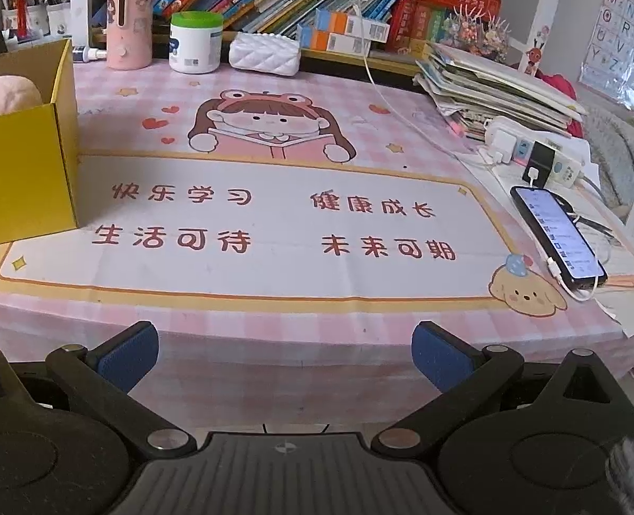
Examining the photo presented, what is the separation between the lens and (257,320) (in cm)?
27.4

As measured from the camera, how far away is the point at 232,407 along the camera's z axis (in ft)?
1.019

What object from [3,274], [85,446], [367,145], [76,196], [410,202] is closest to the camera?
[85,446]

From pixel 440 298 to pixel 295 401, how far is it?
0.149 meters

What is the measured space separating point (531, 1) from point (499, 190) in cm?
57.4

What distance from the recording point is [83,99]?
18.34 inches

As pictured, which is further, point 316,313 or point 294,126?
point 294,126

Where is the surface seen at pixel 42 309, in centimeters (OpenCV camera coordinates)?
(-19.6, 4.1, 23.2)

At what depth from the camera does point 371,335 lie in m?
0.286

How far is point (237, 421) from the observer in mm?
326

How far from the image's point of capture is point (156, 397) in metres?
0.302

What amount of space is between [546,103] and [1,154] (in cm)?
74.4

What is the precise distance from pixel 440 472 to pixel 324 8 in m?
0.828

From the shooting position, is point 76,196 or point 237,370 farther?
point 76,196

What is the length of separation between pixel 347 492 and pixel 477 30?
89.0 centimetres

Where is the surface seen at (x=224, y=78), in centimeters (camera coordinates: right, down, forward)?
(-15.1, -29.8, 59.5)

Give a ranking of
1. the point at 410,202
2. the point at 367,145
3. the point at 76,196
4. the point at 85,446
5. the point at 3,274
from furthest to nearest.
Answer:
the point at 367,145, the point at 410,202, the point at 76,196, the point at 3,274, the point at 85,446

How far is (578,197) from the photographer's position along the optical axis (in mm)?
520

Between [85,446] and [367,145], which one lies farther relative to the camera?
[367,145]

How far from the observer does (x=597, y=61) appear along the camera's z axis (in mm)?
974

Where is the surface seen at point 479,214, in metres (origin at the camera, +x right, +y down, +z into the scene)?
(0.194, -0.048, 0.439)

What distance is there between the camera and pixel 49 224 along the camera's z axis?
27.4 centimetres
